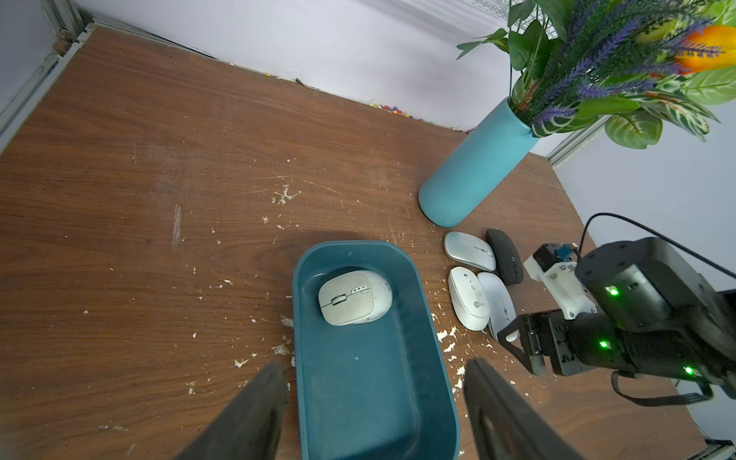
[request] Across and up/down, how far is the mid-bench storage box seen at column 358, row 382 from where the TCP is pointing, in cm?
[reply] left: 1.5 cm and down: 20.6 cm
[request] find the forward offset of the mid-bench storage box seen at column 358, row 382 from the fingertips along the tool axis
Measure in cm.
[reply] 13.4 cm
